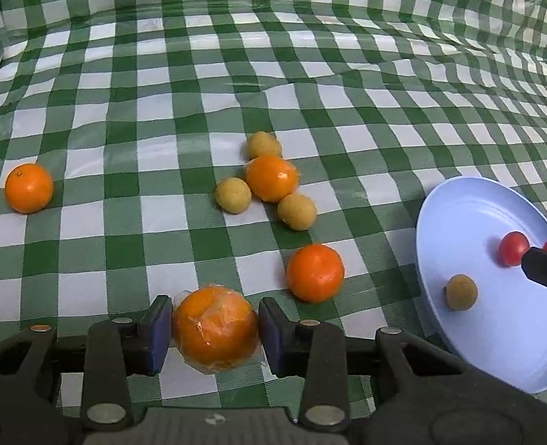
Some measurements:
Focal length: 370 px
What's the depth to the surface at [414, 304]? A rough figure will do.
10 inches.
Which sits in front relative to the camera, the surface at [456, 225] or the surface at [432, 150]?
The surface at [456, 225].
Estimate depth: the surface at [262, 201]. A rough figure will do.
12 inches.
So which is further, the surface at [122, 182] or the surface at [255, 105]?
The surface at [255, 105].
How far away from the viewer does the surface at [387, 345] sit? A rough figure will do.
3 inches.
